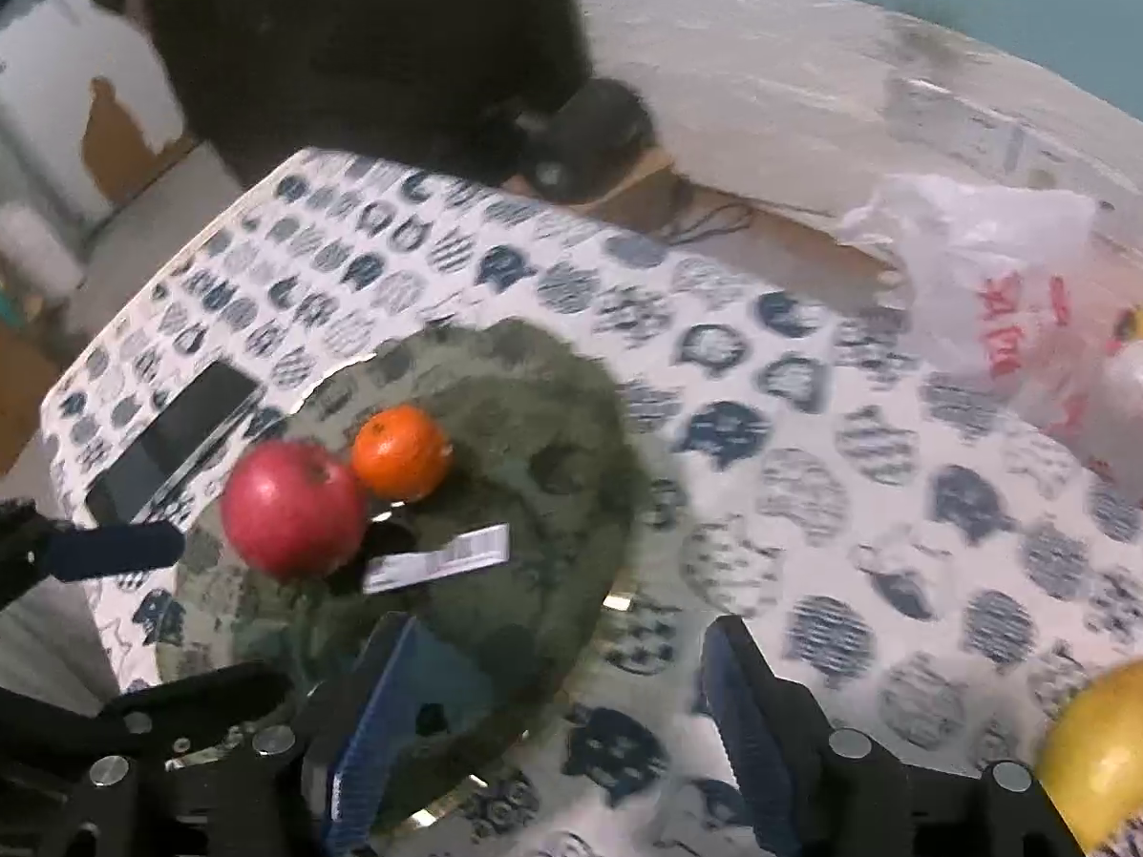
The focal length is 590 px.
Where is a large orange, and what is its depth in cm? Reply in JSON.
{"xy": [401, 451], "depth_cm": 27.0}
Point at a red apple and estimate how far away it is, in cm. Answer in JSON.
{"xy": [289, 507], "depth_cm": 24.6}
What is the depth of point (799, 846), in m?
0.062
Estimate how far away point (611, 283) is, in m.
0.322
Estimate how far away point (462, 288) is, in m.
0.374
